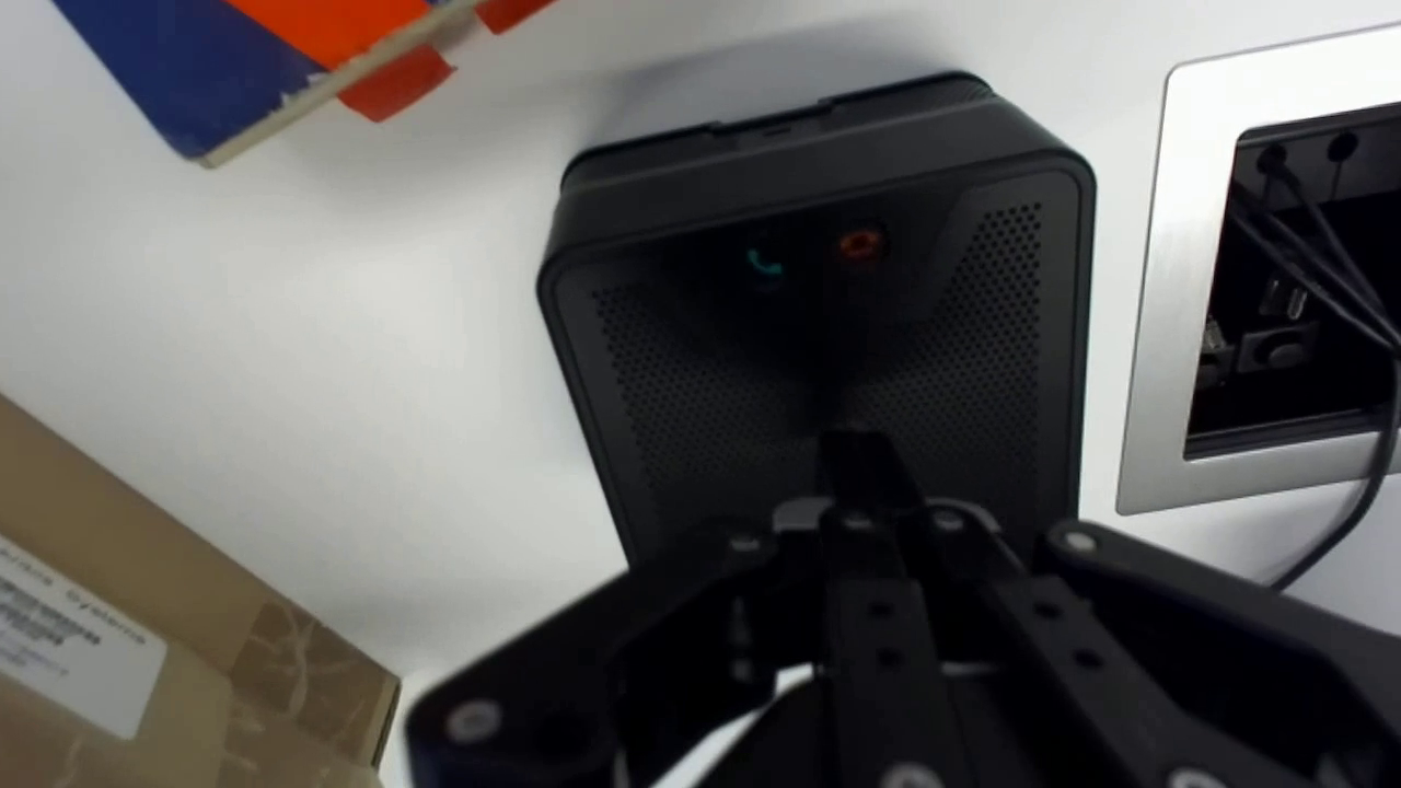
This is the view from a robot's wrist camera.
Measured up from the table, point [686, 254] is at 7.4 cm.
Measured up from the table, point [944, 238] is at 7.5 cm.
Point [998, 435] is 7.5 cm above the table.
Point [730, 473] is 7.5 cm above the table.
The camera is 22.6 cm above the table.
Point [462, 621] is 0.0 cm above the table.
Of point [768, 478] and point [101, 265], point [768, 478] is higher.
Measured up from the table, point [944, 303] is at 7.4 cm.
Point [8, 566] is 5.9 cm above the table.
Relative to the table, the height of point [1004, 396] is 7.5 cm.
